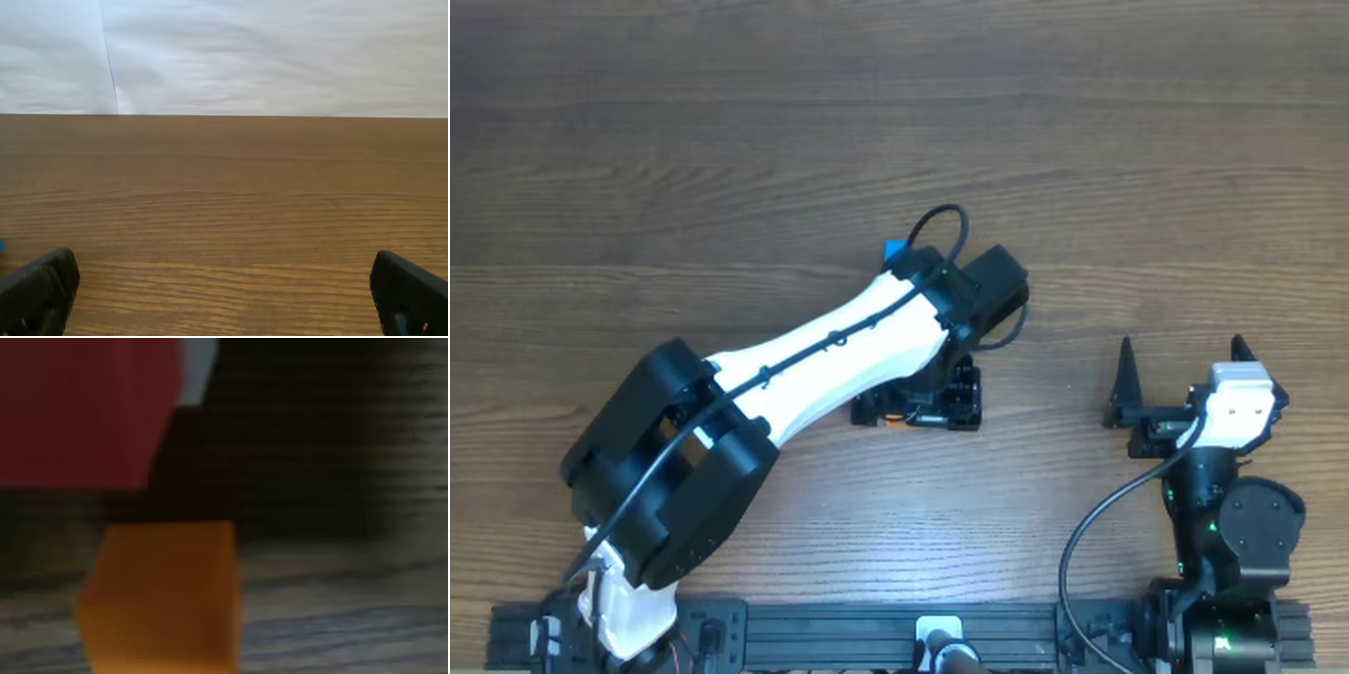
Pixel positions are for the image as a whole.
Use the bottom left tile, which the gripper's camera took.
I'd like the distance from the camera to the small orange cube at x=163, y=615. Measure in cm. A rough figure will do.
9
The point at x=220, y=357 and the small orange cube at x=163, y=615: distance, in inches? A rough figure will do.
2
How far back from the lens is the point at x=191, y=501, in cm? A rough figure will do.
11
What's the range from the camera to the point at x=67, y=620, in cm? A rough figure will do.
12
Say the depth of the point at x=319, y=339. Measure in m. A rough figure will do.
0.09
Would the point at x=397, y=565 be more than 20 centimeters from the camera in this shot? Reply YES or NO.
NO
